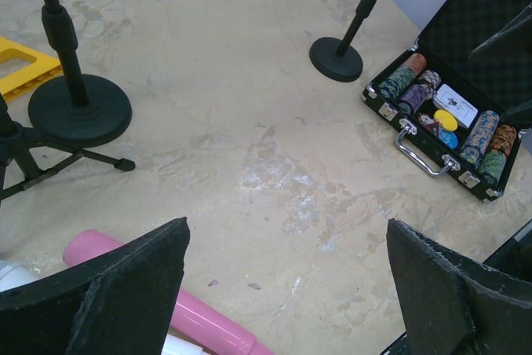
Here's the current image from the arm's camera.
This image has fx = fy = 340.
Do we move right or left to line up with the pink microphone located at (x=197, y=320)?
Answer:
The pink microphone located at (x=197, y=320)? left.
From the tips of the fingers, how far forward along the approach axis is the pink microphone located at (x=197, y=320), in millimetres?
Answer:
27 millimetres.
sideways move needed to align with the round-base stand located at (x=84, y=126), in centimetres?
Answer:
My estimate is 25.8 centimetres left.
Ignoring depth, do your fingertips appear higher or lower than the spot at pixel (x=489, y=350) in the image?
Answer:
In the image, the fingertips appear higher than the spot at pixel (x=489, y=350).
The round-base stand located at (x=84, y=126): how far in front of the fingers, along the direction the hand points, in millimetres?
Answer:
Approx. 226 millimetres.
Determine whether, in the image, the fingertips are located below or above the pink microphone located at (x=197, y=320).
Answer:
In the image, the fingertips are above the pink microphone located at (x=197, y=320).
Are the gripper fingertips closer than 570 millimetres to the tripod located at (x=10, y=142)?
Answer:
Yes
